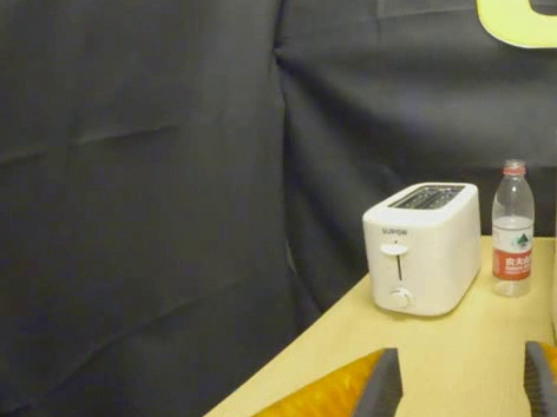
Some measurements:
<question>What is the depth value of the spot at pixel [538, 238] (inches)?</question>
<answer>26.8 inches</answer>
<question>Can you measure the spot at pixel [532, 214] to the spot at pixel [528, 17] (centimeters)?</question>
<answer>53.0 centimeters</answer>
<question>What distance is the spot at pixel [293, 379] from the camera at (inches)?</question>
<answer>18.4 inches</answer>
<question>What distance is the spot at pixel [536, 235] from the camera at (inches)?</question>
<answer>27.3 inches</answer>
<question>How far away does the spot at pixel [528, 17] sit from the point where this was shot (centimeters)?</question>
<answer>59.2 centimeters</answer>
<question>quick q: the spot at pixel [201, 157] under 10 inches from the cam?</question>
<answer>No</answer>
